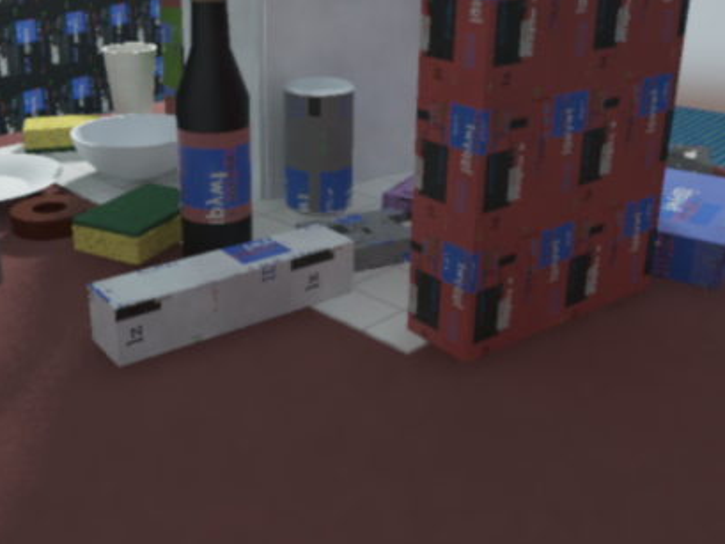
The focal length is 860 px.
* **depth of the sponge @ <132, 225> (mm):** 702
* **the bowl @ <128, 135> camera range (mm):** 971
* **point <523, 147> z distance from camera (mm):** 545
